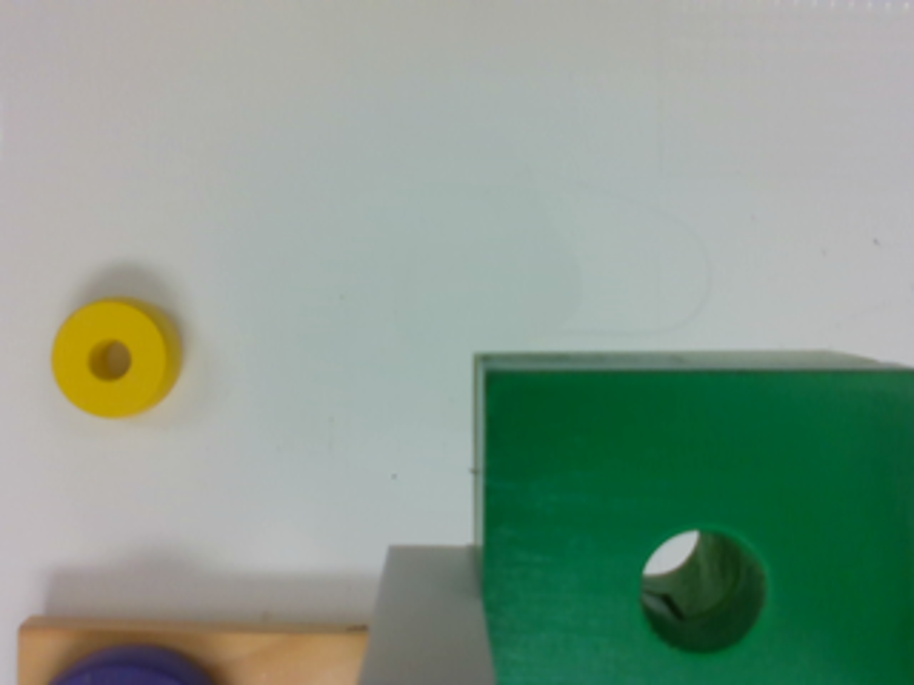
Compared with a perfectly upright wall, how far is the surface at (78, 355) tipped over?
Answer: 87 degrees.
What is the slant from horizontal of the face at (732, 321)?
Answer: 0 degrees.
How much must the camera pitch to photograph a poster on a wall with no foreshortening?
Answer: 88 degrees.
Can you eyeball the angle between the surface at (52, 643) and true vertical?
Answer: 83 degrees.
